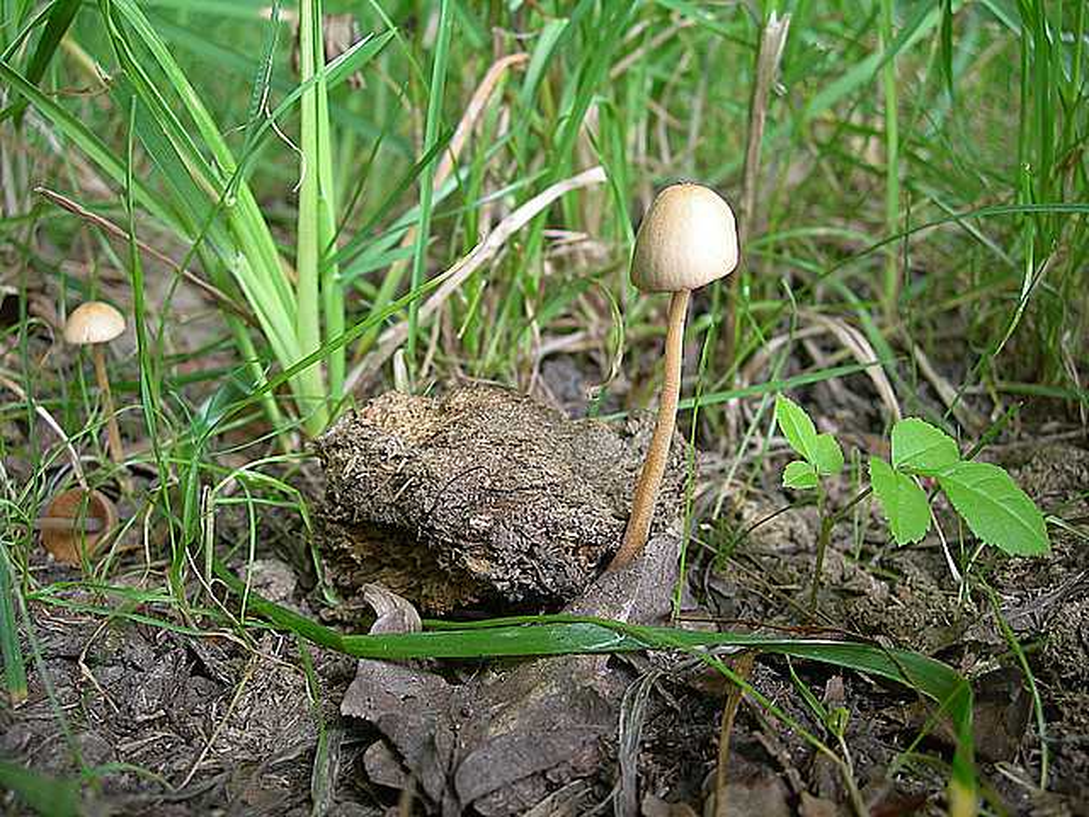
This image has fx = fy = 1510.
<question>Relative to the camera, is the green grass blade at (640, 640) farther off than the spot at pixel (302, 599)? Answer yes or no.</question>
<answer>no</answer>
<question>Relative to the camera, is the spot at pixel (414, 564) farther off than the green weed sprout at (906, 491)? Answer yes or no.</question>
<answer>yes</answer>
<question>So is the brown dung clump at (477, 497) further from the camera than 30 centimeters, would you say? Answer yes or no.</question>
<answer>yes</answer>
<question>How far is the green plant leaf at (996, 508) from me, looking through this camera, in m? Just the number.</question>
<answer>0.350</answer>
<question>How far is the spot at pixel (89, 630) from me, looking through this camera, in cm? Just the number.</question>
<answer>38.3</answer>
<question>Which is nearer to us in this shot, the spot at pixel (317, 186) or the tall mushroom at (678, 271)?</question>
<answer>tall mushroom at (678, 271)</answer>
